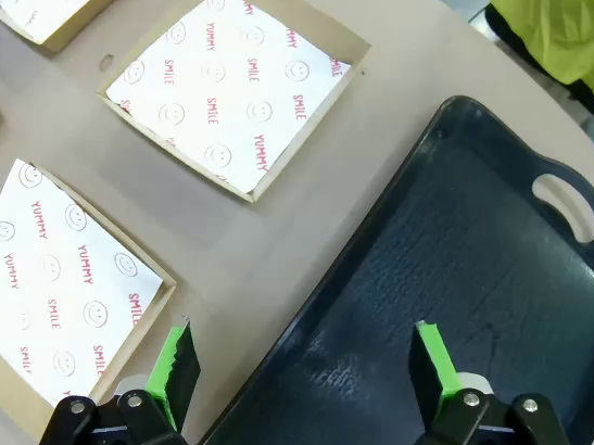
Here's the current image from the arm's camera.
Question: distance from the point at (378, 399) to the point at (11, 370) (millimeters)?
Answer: 259 millimeters

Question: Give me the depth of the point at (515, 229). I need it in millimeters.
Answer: 278 millimeters

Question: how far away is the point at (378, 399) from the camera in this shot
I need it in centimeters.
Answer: 24.0 centimeters

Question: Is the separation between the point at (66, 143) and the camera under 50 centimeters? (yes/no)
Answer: Yes

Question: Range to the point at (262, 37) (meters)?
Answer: 0.282 meters

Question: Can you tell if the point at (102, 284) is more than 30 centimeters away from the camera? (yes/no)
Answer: No

